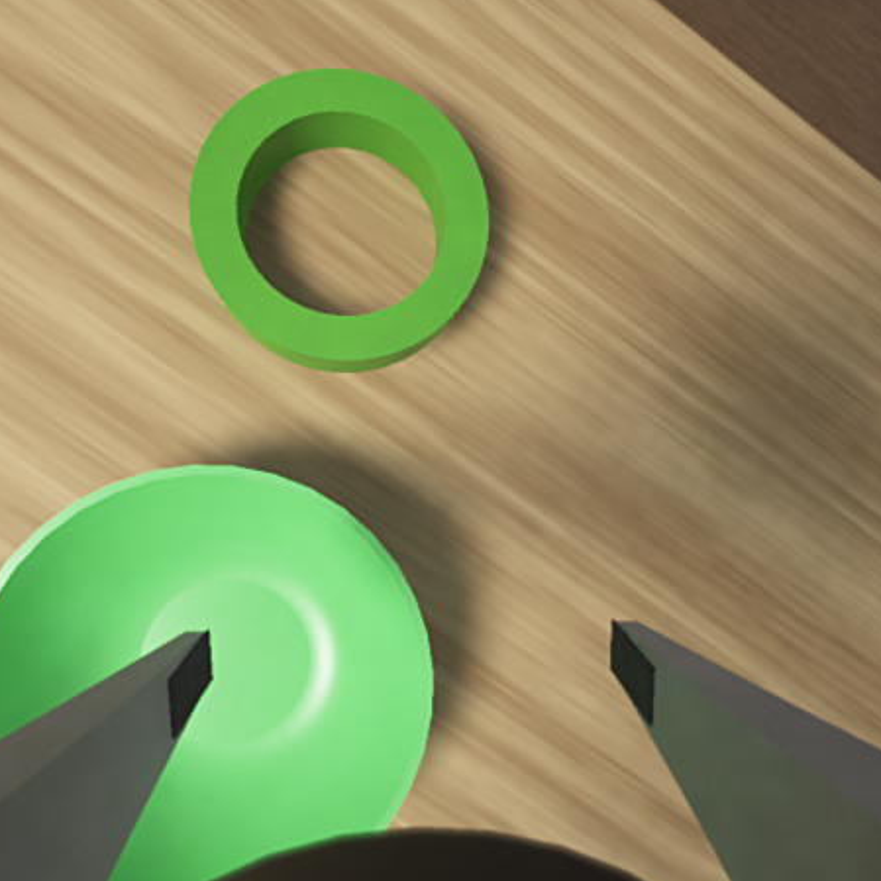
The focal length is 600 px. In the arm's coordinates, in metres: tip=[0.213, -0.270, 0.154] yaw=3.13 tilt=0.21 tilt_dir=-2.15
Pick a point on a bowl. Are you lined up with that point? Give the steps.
Bowl: at (283, 666)
Spot straight below the gripper: (389, 597)
Error right in the image ≈ -0.039 m
Error up in the image ≈ -0.028 m
Image right, in the arm's axes = (cos(yaw), sin(yaw)) = (cos(3.13), sin(3.13)) = (-1.000, 0.012)
Image up, in the arm's axes = (-sin(yaw), cos(yaw)) = (-0.012, -1.000)
Move = error right * image right + error up * image up = -0.039 * (-1.000, 0.012) + (-0.028) * (-0.012, -1.000) = (0.039, 0.028) m
Target = tip + move = (0.213, -0.270) + (0.039, 0.028) = (0.252, -0.242) m
Length of the move = sqrt(0.039^2 + 0.028^2) = 0.048 m
Lined up (within 0.02 m)? 0.048 >= 0.02, so no
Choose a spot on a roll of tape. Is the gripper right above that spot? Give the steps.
Roll of tape: at (342, 124)
Spot straight below the gripper: (389, 597)
Error right in the image ≈ -0.013 m
Error up in the image ≈ 0.176 m
Image right, in the arm's axes = (cos(yaw), sin(yaw)) = (cos(3.13), sin(3.13)) = (-1.000, 0.012)
Image up, in the arm's axes = (-sin(yaw), cos(yaw)) = (-0.012, -1.000)
Move = error right * image right + error up * image up = -0.013 * (-1.000, 0.012) + 0.176 * (-0.012, -1.000) = (0.011, -0.176) m
Target = tip + move = (0.213, -0.270) + (0.011, -0.176) = (0.224, -0.446) m
Length of the move = sqrt(0.011^2 + (-0.176)^2) = 0.176 m
Lined up (within 0.02 m)? 0.176 >= 0.02, so no
